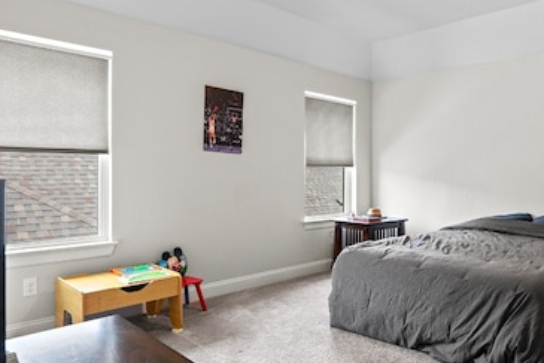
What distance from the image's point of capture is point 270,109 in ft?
14.6

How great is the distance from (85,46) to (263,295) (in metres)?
2.36

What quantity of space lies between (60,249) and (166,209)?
779mm

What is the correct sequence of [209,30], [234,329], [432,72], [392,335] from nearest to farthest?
[392,335] < [234,329] < [209,30] < [432,72]

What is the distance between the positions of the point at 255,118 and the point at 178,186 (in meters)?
0.98

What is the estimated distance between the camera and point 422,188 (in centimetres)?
491

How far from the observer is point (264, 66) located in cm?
440

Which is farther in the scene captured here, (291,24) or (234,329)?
(291,24)

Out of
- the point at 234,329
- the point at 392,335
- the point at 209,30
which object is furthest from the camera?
the point at 209,30

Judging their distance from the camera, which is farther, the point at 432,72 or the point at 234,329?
the point at 432,72

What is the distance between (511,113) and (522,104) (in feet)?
0.42

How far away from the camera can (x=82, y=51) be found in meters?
3.49

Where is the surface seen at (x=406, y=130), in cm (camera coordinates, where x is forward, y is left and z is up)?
(508, -154, 59)

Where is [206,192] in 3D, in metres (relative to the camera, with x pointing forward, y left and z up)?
(4.07, 0.53, -0.09)

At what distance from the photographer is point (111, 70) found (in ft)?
11.7

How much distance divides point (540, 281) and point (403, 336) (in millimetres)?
906

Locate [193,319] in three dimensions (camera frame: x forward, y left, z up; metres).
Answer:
(3.56, 0.55, -1.01)

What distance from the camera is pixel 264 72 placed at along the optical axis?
4400 mm

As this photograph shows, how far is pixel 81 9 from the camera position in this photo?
3447 millimetres

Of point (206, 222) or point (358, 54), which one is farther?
point (358, 54)

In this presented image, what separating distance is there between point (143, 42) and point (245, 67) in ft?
3.01

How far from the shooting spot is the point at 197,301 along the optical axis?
3.94 m

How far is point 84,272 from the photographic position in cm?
349
